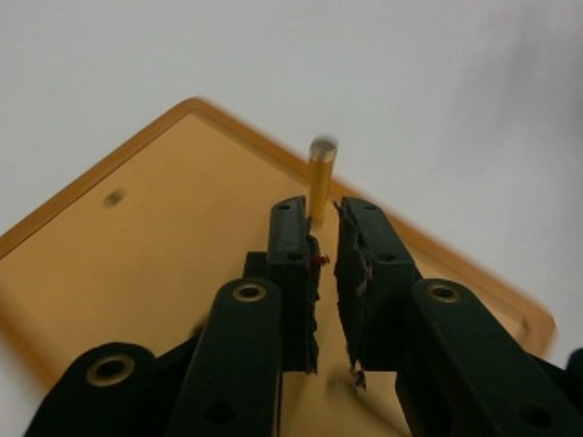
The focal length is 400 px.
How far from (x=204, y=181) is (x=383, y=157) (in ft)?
0.281

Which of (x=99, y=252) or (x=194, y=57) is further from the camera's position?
(x=194, y=57)

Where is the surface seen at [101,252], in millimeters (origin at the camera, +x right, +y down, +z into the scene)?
(-81, 14, 166)

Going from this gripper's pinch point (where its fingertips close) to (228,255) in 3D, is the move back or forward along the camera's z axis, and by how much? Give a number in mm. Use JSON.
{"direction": "forward", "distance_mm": 51}

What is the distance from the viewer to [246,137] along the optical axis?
198mm

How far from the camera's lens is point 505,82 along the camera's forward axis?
21.7cm

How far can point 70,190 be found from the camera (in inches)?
7.20

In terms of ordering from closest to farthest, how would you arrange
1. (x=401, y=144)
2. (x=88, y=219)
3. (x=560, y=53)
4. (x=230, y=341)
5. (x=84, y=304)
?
(x=230, y=341), (x=84, y=304), (x=88, y=219), (x=401, y=144), (x=560, y=53)

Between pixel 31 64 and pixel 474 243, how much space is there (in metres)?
0.262

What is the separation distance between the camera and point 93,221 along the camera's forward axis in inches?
6.85

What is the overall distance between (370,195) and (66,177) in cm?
14.4

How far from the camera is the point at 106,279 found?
16.0cm

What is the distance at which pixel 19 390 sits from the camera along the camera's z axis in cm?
13.8

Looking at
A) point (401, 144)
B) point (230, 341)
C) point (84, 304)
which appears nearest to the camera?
point (230, 341)

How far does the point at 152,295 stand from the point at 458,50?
0.214 meters

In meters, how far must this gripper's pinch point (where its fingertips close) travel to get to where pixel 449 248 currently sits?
0.077

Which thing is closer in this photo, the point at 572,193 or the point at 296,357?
the point at 296,357

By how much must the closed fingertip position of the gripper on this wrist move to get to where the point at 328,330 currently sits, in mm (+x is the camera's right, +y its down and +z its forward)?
(5, 33, 30)

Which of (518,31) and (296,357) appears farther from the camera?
(518,31)

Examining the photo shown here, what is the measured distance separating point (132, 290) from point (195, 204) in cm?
4.6

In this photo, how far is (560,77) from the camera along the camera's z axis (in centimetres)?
21.9

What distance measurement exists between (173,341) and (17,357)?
58mm

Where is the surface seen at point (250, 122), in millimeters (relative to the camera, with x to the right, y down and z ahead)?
(-21, -49, 204)

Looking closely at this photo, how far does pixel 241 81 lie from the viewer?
0.221 m

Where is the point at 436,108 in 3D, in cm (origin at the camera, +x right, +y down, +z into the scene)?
(7.6, -5.8, 20.8)

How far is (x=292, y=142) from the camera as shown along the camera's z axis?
0.196m

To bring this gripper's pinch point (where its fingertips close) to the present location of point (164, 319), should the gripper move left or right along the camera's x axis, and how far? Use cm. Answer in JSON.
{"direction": "left", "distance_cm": 5.7}
